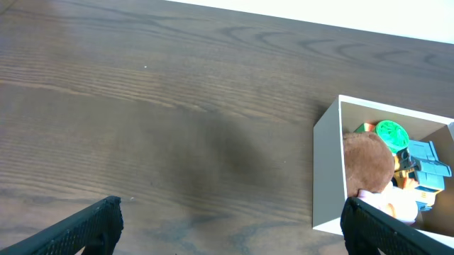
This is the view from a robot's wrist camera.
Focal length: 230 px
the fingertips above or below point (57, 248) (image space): Above.
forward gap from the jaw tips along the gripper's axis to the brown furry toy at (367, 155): 19.4cm.
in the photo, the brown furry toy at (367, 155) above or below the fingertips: Above.
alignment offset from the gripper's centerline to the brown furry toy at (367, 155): Right by 19.1cm and down by 10.0cm.
